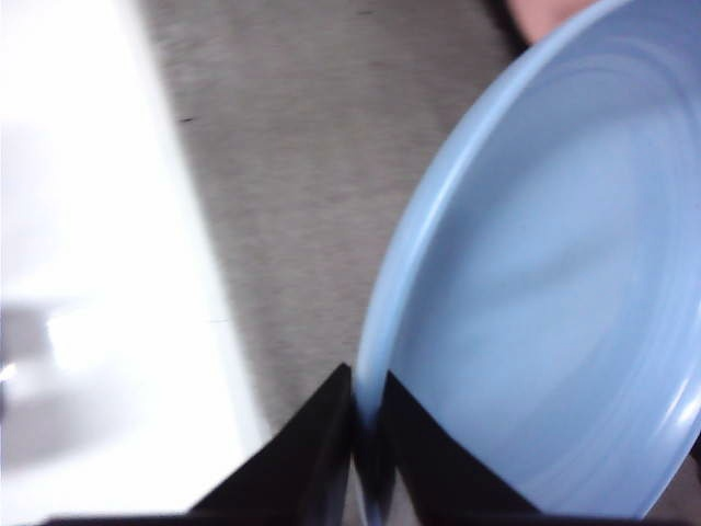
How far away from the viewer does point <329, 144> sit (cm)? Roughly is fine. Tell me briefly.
Seen from the camera, point <329, 144> lies at a depth of 33 centimeters.

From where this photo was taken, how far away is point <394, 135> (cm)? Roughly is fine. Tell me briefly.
In camera coordinates, point <394, 135> has a depth of 34 centimeters.

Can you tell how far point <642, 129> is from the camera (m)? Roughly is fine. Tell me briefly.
The z-distance from the camera to point <642, 129> is 0.17 meters.

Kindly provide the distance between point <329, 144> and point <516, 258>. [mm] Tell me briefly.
Measured in 3D, the distance from point <329, 144> to point <516, 258> is 193 millimeters.

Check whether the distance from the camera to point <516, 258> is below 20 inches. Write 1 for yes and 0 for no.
1

